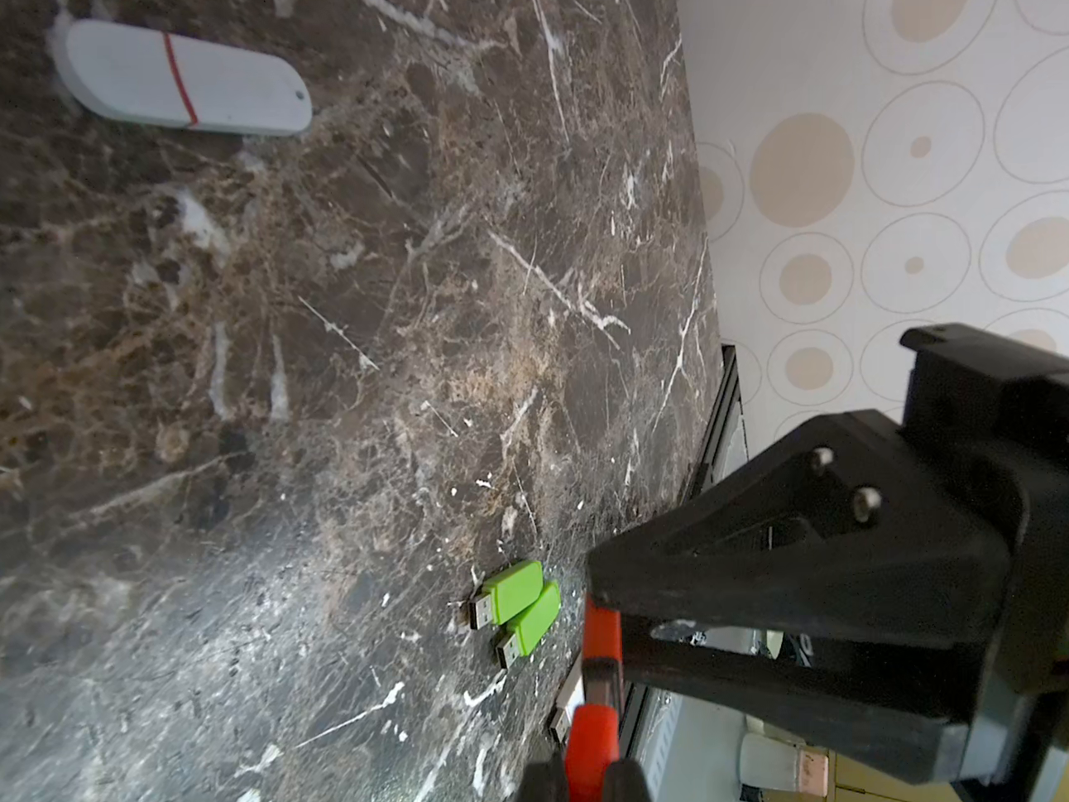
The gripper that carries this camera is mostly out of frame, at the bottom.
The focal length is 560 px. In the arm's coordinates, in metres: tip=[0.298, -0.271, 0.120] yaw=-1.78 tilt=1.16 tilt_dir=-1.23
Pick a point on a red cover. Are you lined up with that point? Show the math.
Red cover: at (589, 788)
Spot straight below the gripper: (580, 791)
Gap right in the image ≈ -0.005 m
Gap up in the image ≈ 0.004 m
Image right, in the arm's axes = (cos(yaw), sin(yaw)) = (cos(-1.78), sin(-1.78)) = (-0.208, -0.978)
Image up, in the arm's axes = (-sin(yaw), cos(yaw)) = (0.978, -0.208)
Move = gap right × image right + gap up × image up = -0.005 × (-0.208, -0.978) + 0.004 × (0.978, -0.208) = (0.005, 0.004) m
Goal = tip + move = (0.298, -0.271) + (0.005, 0.004) = (0.303, -0.267) m
Length of the move = √(0.005² + 0.004²) = 0.006 m
Lined up (within 0.02 m)? 0.006 < 0.02, so yes
